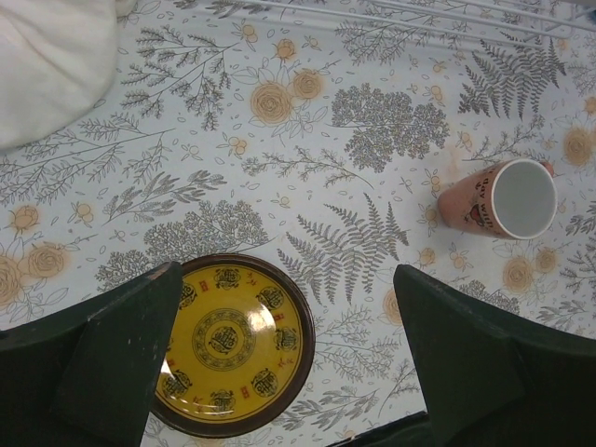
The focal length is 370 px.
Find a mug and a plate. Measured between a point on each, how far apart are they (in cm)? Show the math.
Mug: pixel (506, 200), depth ~ 34.0 cm
Plate: pixel (238, 360), depth ~ 32.4 cm
Difference across the image ~ 28.7 cm
Depth difference = 34.0 - 32.4 = 1.6 cm
Total distance = sqrt(difference across the image**2 + depth difference**2) = sqrt(28.7**2 + 1.6**2) = 28.7 cm
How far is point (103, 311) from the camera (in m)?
0.092
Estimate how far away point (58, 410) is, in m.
0.072
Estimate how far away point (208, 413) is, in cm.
31.3
